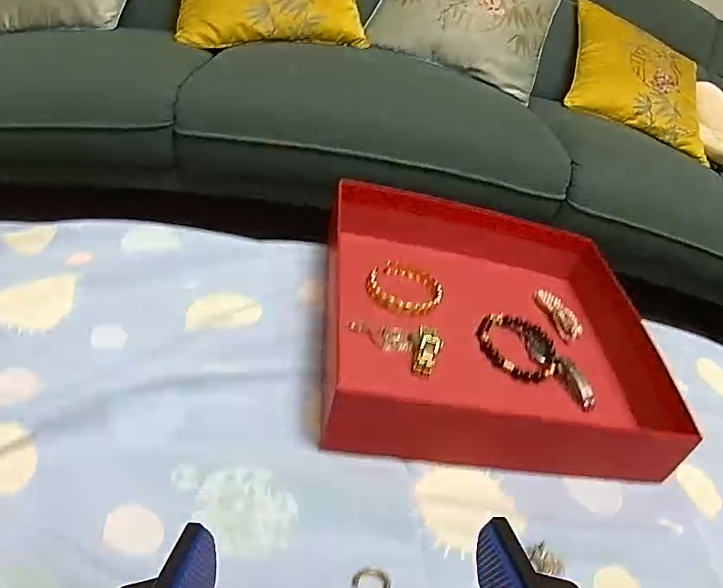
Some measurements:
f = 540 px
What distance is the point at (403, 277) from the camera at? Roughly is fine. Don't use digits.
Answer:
forty-three centimetres
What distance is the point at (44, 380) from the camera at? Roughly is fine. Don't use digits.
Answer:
twenty-seven centimetres
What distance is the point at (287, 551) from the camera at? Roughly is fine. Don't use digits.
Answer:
twenty-three centimetres
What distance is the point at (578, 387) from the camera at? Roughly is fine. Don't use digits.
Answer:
thirty-six centimetres
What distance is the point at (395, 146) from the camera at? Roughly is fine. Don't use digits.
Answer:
eighty-eight centimetres
